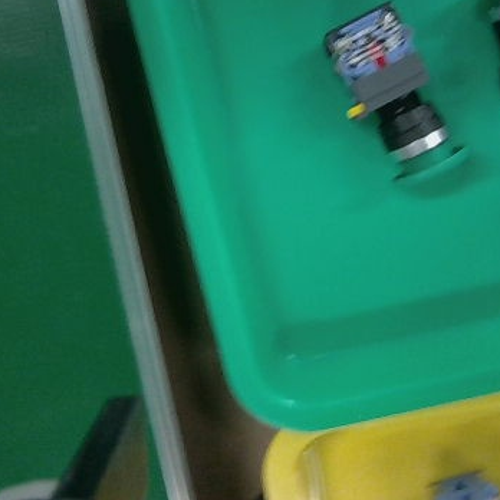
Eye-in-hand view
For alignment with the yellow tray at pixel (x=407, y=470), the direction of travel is right.
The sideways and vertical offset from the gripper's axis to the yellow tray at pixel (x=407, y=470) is 5 centimetres right and 11 centimetres down.
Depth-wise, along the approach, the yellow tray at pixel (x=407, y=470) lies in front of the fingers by 17 centimetres.
